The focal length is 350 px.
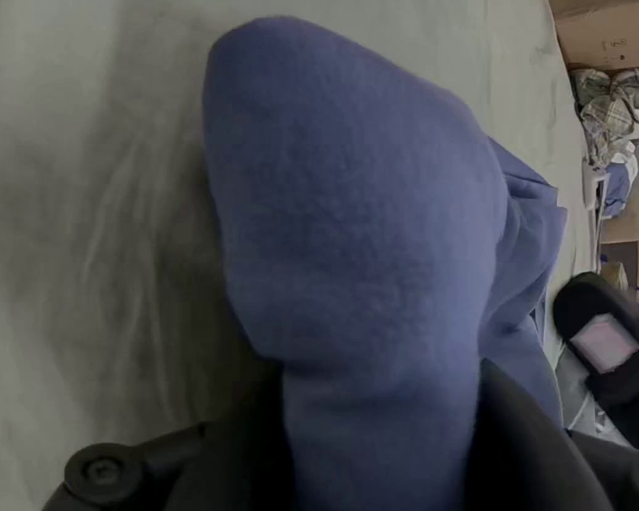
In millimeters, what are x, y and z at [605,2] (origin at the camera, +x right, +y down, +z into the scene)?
(542, -476, 387)

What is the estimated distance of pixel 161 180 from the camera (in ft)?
0.234

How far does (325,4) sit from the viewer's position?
9.6 cm

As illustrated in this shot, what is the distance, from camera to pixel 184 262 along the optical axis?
7.7 centimetres

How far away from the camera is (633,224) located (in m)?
1.162

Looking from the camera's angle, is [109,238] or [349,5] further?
[349,5]

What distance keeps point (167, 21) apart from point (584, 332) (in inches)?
9.93

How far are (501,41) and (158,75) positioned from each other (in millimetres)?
277

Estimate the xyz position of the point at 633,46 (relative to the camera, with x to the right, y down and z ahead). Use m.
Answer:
(0.706, -0.453, 0.466)

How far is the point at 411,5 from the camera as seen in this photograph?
5.14 inches

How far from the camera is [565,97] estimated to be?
0.448 meters

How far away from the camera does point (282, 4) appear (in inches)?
3.35

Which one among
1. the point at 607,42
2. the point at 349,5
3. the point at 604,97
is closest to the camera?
the point at 349,5

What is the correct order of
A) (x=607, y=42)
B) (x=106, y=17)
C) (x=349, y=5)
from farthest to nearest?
1. (x=607, y=42)
2. (x=349, y=5)
3. (x=106, y=17)

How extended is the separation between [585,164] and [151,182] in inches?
32.78

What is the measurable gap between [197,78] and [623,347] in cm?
23.6

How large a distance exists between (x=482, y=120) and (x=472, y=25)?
0.070m

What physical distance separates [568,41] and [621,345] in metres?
0.744

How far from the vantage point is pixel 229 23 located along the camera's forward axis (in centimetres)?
7.6

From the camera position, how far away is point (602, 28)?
1.462 ft

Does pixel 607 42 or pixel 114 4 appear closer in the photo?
pixel 114 4

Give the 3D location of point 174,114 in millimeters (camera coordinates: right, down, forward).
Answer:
(-34, -30, 71)
